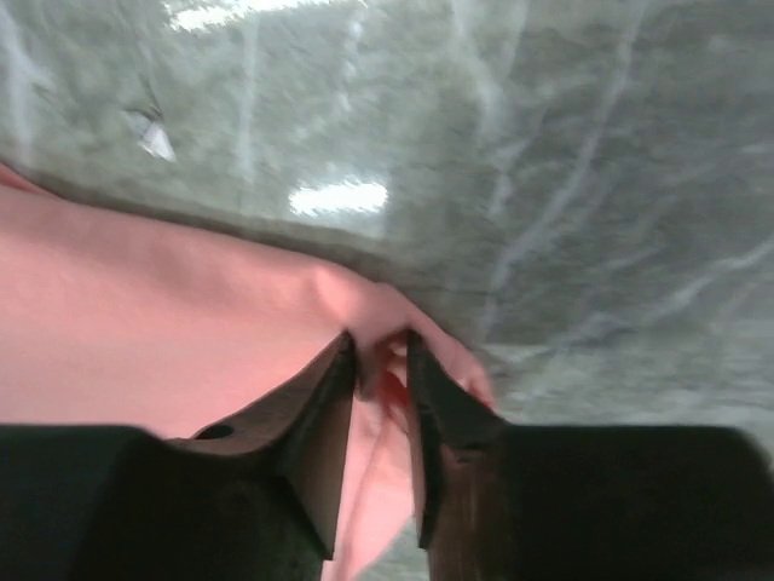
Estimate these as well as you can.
Q1. left/right distance from the fingertips to the salmon-pink cloth near [157, 326]
Answer in meters.
A1. left 0.074

Q2. Forward distance along the gripper's pointing direction, fingertips to the salmon-pink cloth near [157, 326] in meters?
A2. 0.009

